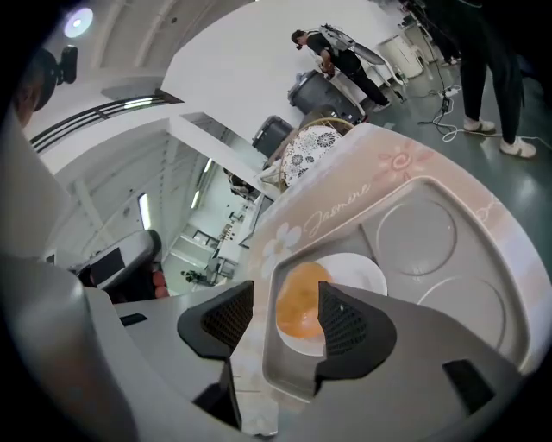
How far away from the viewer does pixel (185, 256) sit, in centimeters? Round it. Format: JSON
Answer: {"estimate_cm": 403}
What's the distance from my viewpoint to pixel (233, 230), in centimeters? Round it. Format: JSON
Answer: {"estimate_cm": 406}
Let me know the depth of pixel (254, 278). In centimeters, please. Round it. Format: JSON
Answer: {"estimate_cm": 38}
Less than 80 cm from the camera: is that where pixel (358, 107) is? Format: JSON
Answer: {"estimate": false}
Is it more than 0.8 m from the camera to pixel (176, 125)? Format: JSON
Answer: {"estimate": true}
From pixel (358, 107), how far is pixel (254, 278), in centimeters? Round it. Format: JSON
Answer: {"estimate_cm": 230}
